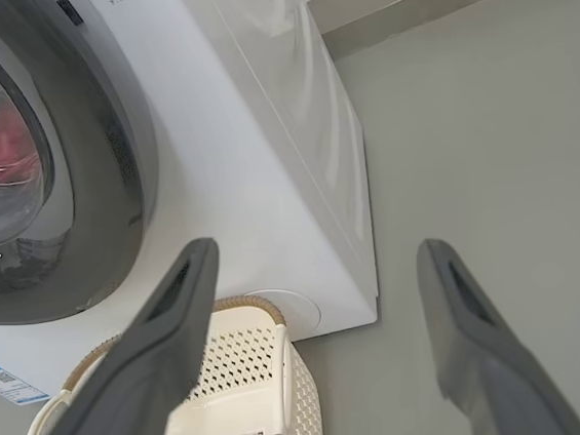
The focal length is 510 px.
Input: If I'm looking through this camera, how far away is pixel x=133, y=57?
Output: Around 39.0 cm
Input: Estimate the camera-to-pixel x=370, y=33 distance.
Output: Around 119.6 cm
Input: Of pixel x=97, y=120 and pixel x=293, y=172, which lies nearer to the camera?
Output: Pixel x=97, y=120
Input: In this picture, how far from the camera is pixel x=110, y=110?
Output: Around 36.6 cm
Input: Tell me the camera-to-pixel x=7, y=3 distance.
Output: Around 32.0 cm
